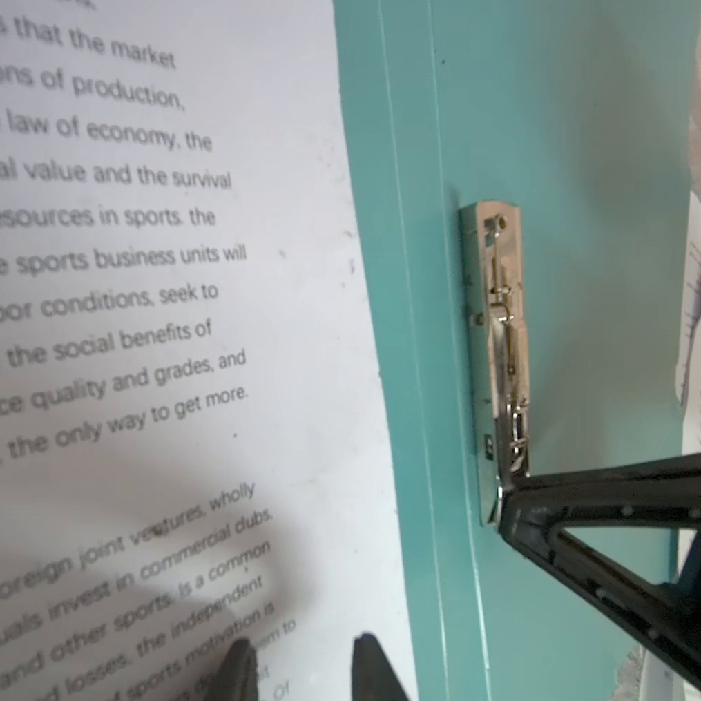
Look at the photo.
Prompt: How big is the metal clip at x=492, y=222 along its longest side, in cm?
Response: 8.4 cm

